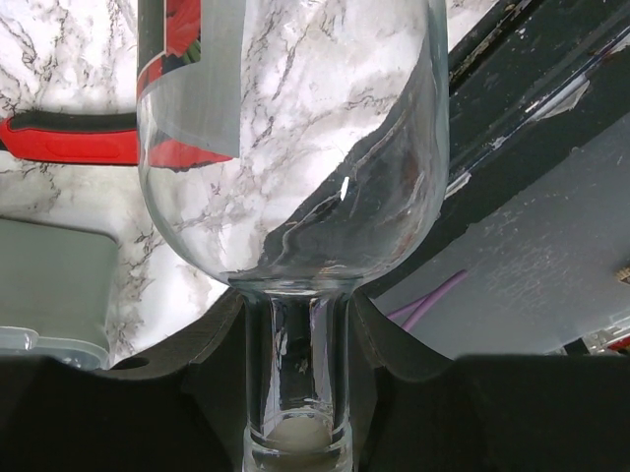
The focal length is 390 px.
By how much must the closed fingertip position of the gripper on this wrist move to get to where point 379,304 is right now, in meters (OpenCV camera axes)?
(0.079, 0.057, 0.311)

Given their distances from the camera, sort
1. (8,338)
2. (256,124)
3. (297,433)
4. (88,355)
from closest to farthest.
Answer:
(256,124) → (297,433) → (8,338) → (88,355)

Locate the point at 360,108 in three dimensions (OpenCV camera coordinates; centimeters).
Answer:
(1.0, -3.1, 9.2)

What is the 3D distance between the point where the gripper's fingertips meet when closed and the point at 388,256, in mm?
51

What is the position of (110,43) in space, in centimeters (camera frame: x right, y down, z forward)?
(-11.7, -11.1, 21.4)

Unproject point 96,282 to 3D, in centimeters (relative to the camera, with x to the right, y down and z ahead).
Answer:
(-16.8, 3.2, 29.0)

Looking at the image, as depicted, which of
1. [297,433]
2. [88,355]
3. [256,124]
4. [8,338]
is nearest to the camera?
[256,124]

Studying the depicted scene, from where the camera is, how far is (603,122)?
0.286 meters

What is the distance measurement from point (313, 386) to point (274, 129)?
0.074m

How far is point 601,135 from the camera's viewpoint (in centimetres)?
29.5

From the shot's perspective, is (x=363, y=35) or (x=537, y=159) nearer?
(x=363, y=35)

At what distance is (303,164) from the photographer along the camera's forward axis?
9.0 cm

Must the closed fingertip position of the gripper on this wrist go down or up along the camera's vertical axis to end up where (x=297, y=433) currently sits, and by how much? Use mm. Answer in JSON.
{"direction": "down", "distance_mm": 39}

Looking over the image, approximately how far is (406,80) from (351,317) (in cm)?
6.4

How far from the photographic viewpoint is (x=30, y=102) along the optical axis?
235 mm

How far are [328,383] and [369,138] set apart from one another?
0.072 metres

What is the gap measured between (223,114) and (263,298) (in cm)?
5.2

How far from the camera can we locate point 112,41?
8.41 inches

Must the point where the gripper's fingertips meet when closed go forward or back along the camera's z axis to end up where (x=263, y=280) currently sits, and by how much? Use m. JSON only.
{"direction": "back", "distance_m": 0.045}

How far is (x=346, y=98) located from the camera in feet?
0.295

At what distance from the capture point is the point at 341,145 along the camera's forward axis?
0.092 meters

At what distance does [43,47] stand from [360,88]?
21.5 centimetres

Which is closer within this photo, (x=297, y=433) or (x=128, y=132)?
(x=297, y=433)

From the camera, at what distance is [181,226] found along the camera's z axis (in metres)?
0.097

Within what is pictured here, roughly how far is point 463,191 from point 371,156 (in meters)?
0.259

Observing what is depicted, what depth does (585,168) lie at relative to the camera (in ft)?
1.055
